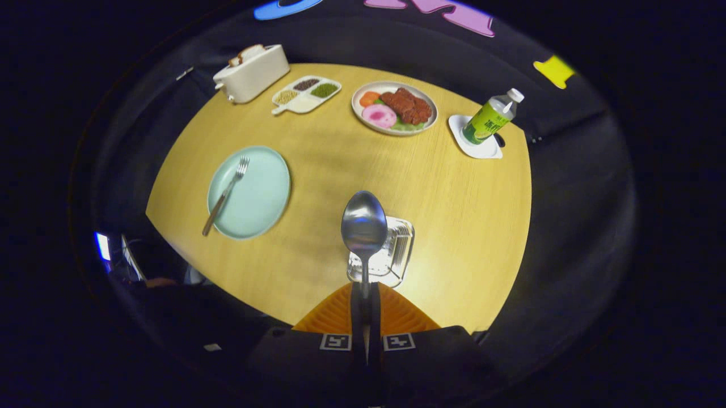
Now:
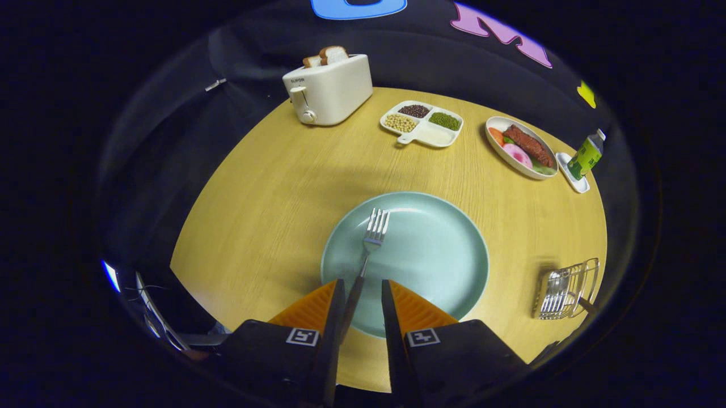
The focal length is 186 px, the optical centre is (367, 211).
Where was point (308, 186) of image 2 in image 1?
[219, 148]
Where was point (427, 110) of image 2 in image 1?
[316, 82]
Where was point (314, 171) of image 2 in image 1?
[225, 138]
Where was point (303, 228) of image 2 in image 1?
[211, 174]
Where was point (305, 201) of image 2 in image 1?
[215, 158]
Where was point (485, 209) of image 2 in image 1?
[314, 159]
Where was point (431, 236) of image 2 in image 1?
[265, 176]
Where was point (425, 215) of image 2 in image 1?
[265, 163]
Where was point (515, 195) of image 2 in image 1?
[354, 148]
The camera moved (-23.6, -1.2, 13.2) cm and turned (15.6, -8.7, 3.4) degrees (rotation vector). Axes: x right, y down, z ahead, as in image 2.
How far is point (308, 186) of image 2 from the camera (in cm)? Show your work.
Match in image 1: (219, 148)
Lens distortion: too large to triangulate
Depth by eye ≈ 30.0 cm
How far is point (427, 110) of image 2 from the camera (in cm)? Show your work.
Match in image 1: (316, 82)
Lens distortion: too large to triangulate
Depth by eye ≈ 36.4 cm
